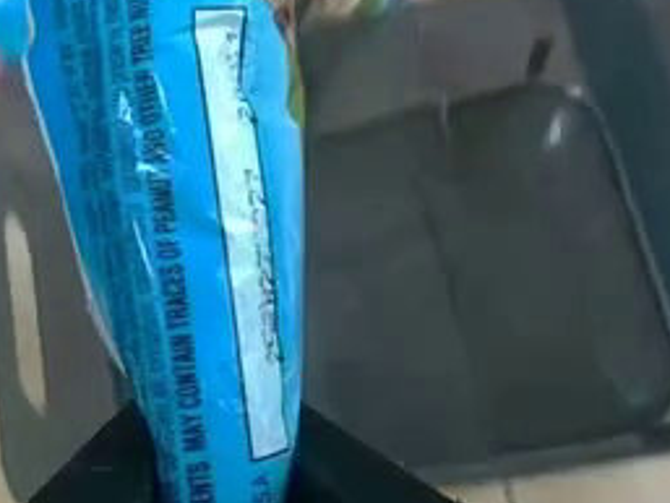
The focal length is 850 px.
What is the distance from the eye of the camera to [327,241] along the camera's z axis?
29.4 cm

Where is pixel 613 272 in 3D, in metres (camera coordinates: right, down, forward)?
(0.084, 0.007, 0.287)

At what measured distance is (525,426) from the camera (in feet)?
0.90

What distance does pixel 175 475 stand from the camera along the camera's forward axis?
8.3cm

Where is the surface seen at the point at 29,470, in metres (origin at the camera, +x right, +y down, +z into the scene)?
(-0.078, 0.057, 0.207)

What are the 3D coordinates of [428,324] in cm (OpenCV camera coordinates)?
(2.8, 2.4, 28.5)

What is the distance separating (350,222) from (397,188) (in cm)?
1.9

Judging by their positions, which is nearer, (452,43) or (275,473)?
(275,473)

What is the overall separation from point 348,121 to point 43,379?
14.0cm

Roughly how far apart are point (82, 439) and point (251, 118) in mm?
183

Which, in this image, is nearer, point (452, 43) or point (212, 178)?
point (212, 178)

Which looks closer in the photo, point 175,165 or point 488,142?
point 175,165

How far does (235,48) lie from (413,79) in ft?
0.76

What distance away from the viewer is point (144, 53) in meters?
0.08

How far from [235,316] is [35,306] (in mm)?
174

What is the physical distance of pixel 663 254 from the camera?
0.29 meters

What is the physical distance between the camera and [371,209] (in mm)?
297

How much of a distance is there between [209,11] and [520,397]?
21.5cm

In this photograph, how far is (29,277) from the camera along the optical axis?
0.24 meters

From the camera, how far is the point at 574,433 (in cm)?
27.2

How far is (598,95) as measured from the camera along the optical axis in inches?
12.11
